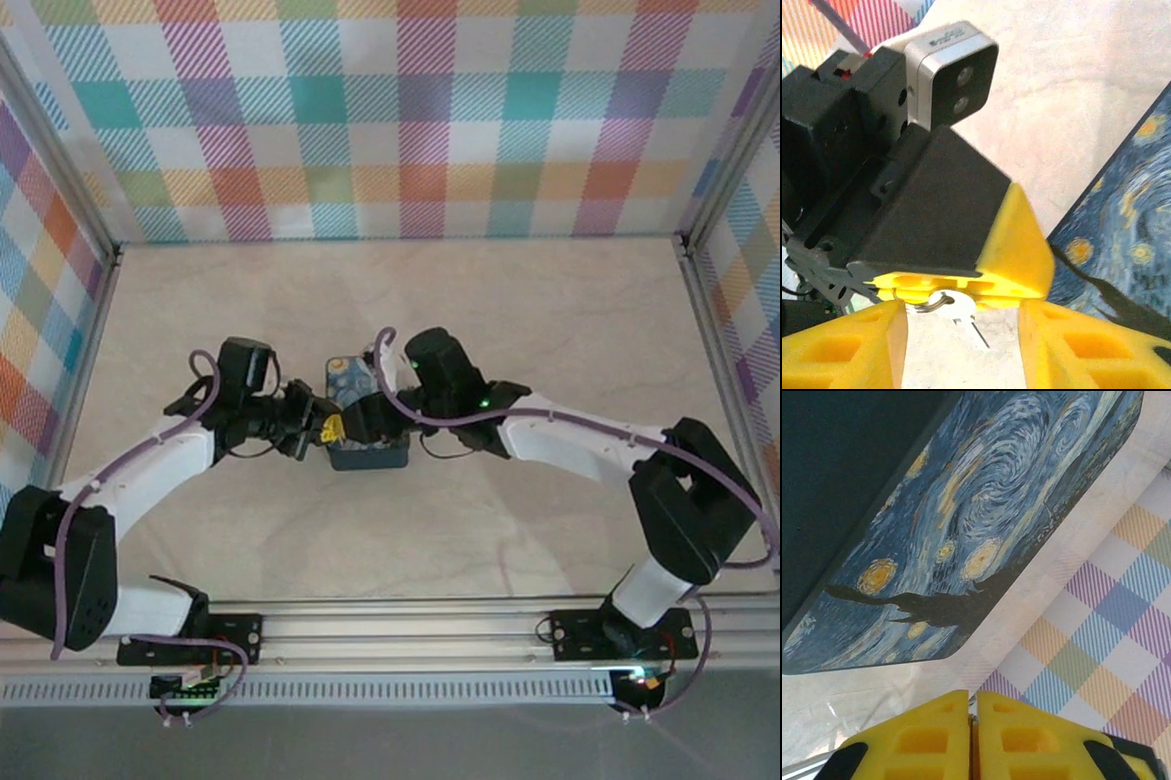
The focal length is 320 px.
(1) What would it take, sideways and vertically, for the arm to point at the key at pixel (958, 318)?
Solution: Left by 0.1 centimeters, down by 2.8 centimeters.
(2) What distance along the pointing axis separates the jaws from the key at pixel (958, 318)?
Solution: 2.4 centimeters.
